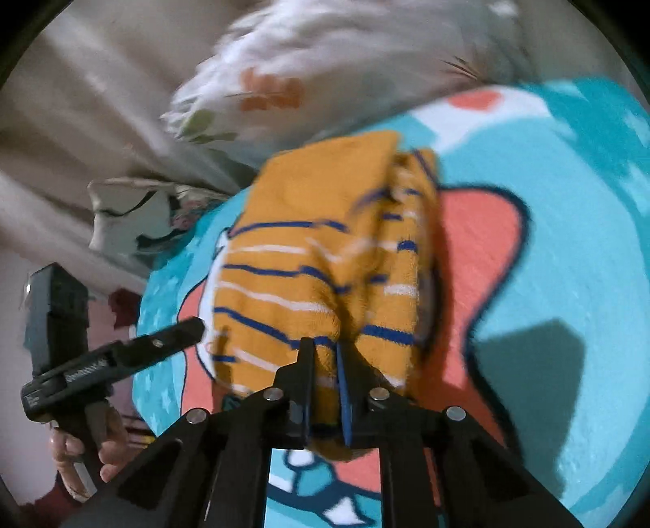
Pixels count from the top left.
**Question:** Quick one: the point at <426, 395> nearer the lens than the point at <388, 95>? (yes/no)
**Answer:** yes

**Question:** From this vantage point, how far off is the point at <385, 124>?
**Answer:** Close to 0.248m.

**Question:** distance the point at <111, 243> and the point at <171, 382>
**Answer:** Approximately 0.363m.

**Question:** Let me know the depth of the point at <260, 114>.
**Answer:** 0.253m, roughly.

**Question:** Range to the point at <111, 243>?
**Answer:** Roughly 0.439m.

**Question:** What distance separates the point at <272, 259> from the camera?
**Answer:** Somewhere near 0.179m.

